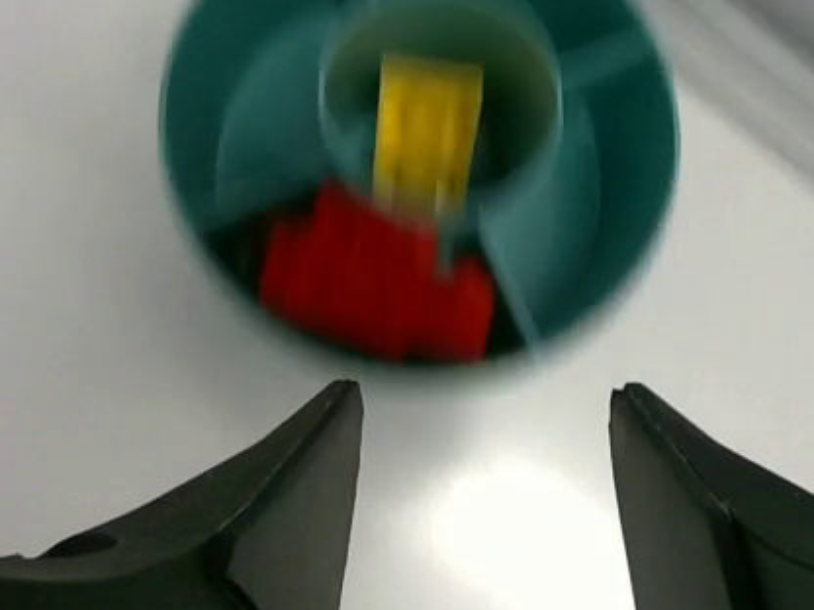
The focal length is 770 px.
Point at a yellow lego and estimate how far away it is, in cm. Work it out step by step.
Pixel: (431, 98)
Edge pixels: (378, 131), (473, 139)
Span in pixels = √((473 − 378)² + (139 − 131)²) = 95 px
Physical span ≈ 2.5 cm
Distance from the camera = focal length × physical span / span in pixels = 770 × 2.5 / 95 = 20.3 cm
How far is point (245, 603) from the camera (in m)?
0.08
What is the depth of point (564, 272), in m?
0.28
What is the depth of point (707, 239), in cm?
33.2
